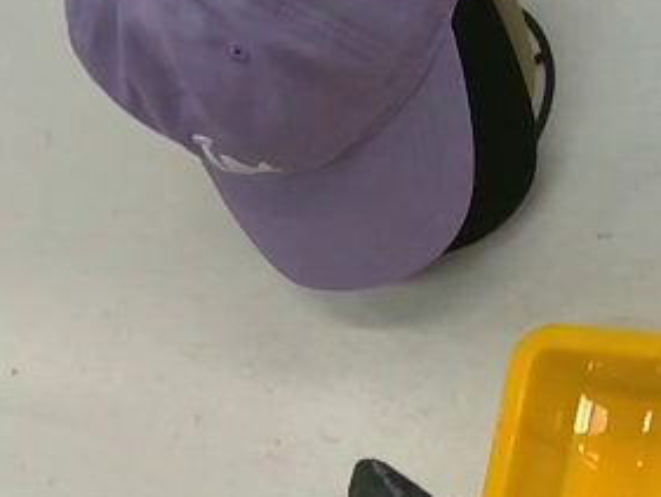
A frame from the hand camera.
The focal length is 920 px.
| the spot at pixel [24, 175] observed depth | 78.0 cm |
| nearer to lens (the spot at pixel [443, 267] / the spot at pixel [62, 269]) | the spot at pixel [443, 267] |
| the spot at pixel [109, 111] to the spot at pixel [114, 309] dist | 17.1 cm |
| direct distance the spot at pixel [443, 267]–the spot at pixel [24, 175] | 40.9 cm |
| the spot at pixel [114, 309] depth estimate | 67.3 cm |
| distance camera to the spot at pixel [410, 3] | 40.2 cm |
